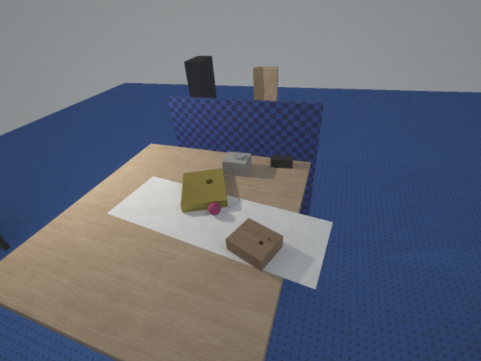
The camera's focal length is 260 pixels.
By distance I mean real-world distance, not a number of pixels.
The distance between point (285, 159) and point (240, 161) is 17.6 centimeters.
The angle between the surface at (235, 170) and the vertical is 0°.
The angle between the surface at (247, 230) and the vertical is 90°.
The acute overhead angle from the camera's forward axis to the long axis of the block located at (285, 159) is 77°.
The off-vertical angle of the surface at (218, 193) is 90°.
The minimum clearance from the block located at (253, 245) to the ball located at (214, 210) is 10.4 centimeters.
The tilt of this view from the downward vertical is 54°.
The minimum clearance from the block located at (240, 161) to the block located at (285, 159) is 7.4 centimeters.
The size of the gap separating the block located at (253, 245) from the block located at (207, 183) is 11.7 centimeters.
